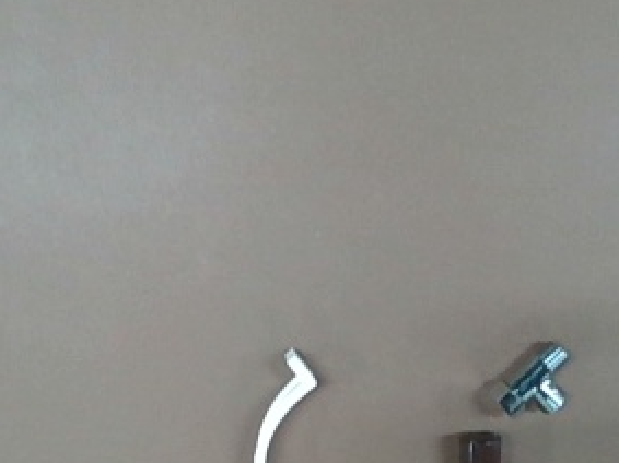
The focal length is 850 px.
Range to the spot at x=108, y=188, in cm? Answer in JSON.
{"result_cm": 59.2}

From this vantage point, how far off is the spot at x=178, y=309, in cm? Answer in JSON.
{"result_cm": 59.3}

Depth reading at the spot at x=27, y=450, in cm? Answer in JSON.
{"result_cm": 59.6}

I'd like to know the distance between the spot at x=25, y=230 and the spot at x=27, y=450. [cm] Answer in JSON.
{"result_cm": 15.8}

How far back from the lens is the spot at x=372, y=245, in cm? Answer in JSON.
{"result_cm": 59.2}

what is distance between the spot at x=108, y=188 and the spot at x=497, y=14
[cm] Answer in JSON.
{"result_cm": 29.1}

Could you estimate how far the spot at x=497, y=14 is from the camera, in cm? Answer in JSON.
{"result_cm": 58.8}

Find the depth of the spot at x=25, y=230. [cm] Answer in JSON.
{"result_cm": 59.3}

